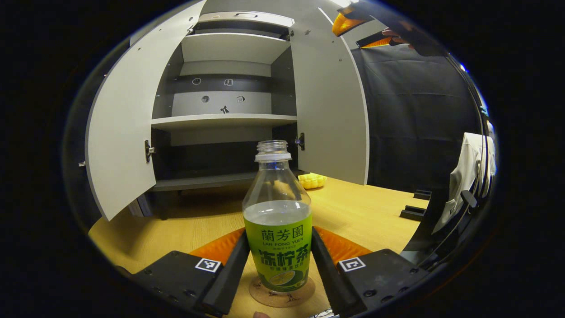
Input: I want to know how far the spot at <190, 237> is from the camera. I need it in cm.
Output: 25.3 centimeters
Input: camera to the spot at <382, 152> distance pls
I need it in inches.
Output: 43.5 inches
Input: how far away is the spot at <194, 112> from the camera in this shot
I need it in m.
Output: 0.549 meters
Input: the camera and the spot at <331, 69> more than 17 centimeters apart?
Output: yep
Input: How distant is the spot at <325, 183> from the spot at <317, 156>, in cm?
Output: 34.4 centimeters
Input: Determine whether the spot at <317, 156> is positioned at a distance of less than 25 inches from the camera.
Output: yep
